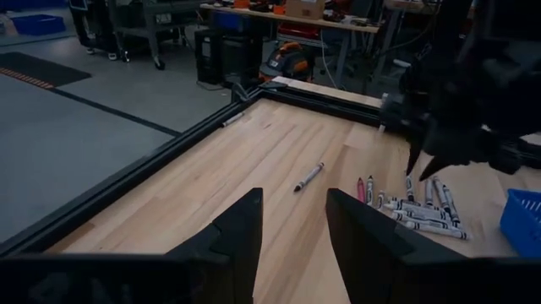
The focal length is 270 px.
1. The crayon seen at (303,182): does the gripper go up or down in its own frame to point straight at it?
down
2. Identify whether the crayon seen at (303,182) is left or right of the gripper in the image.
right
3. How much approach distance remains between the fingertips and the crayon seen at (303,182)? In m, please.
0.301
